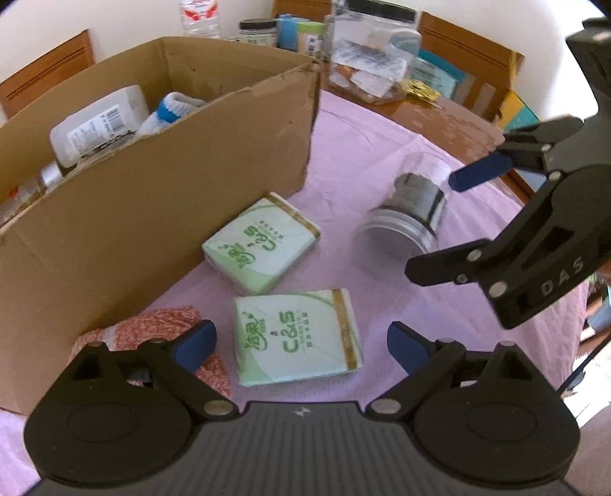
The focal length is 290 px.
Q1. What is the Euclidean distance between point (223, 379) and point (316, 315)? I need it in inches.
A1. 2.2

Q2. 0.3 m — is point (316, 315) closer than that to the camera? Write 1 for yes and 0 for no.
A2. 1

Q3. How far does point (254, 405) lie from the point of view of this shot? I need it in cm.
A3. 6.1

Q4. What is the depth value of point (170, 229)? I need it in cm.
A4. 13.3

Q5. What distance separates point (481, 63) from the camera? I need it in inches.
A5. 23.8

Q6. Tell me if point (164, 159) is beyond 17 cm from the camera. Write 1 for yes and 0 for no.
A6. 0

